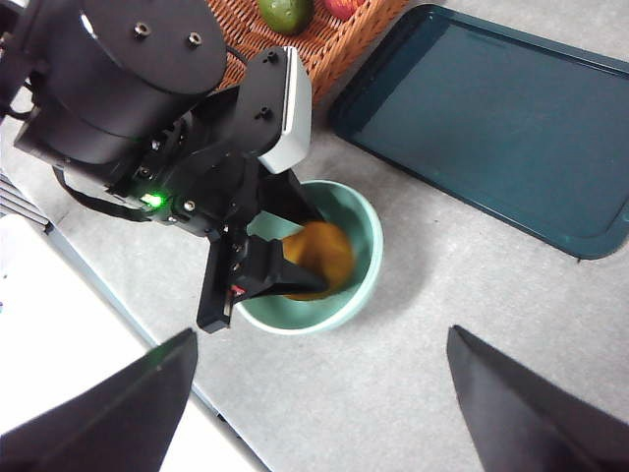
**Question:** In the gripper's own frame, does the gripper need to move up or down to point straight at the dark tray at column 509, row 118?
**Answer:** up

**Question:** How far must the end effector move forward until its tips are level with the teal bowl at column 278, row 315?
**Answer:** 177 millimeters

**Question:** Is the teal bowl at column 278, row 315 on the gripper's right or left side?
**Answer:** left

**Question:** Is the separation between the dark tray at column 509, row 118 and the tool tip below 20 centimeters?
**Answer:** no

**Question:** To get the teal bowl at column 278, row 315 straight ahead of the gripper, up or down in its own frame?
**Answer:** down

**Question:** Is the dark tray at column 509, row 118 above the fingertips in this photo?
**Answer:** yes

